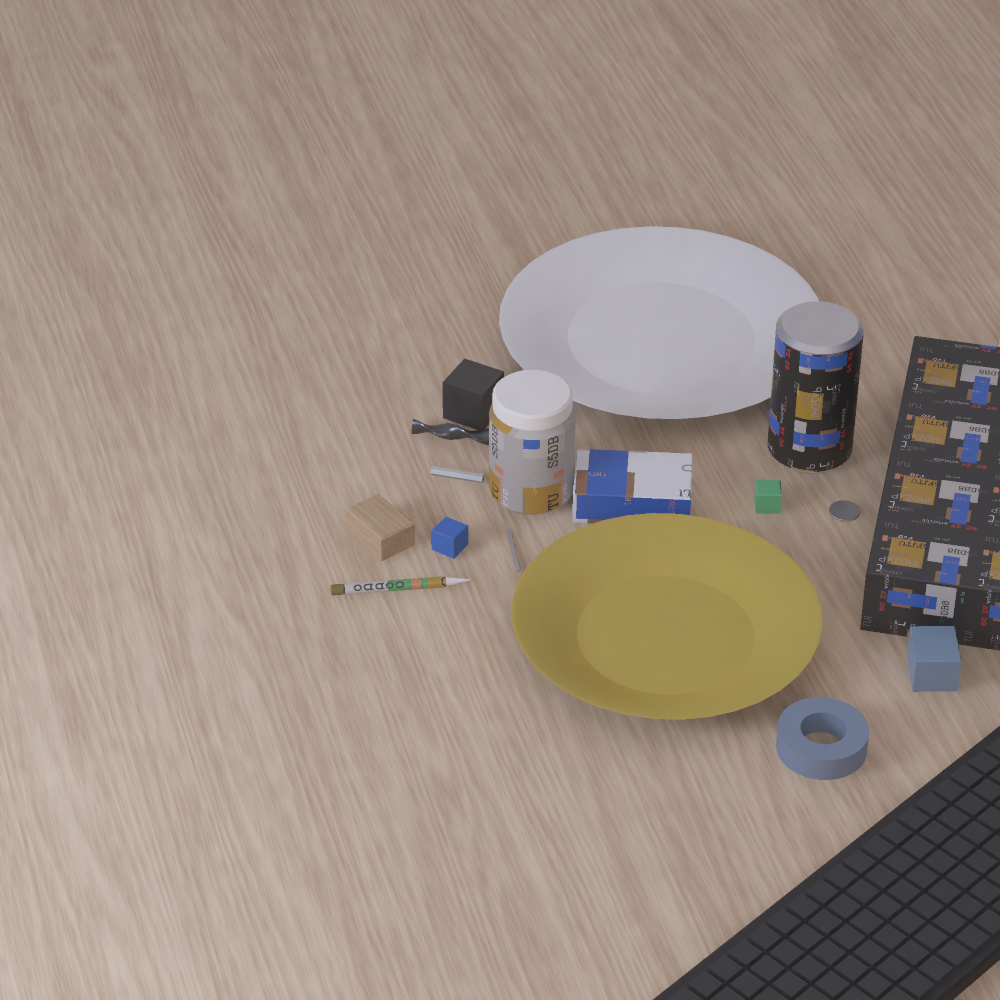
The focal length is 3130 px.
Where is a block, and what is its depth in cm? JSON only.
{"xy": [933, 659], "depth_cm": 220.4}
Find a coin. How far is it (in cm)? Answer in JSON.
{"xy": [844, 511], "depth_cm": 237.4}
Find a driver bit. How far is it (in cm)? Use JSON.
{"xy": [513, 550], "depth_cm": 233.4}
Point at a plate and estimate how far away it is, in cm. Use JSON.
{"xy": [653, 320], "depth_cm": 255.9}
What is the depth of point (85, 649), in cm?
225.3
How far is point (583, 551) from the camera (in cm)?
231.2
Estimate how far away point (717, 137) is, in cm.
277.9
